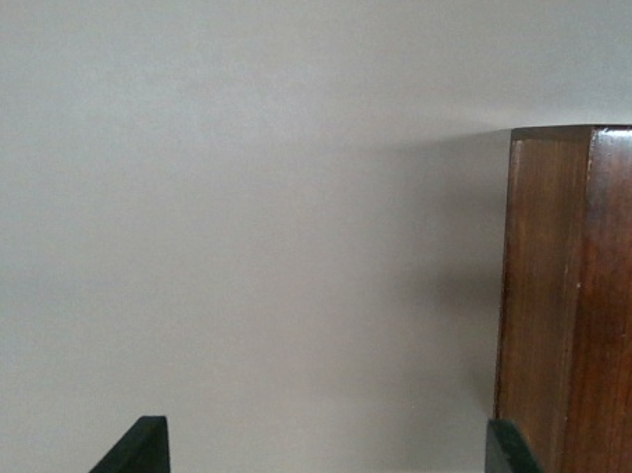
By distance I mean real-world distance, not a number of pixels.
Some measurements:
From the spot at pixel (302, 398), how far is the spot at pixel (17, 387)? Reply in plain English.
roughly 345 millimetres
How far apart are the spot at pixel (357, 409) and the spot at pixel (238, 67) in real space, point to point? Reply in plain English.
It's about 412 millimetres.
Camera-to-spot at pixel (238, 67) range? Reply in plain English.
Estimated at 584 millimetres.
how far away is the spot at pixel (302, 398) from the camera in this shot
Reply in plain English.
Somewhere near 644 millimetres.
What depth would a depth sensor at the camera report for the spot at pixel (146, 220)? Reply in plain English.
Estimated at 624 millimetres.
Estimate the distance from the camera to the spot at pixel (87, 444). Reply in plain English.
681 millimetres from the camera.
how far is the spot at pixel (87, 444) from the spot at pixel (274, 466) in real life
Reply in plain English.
Just about 233 millimetres.
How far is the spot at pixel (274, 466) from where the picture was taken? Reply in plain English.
Depth: 663 millimetres.
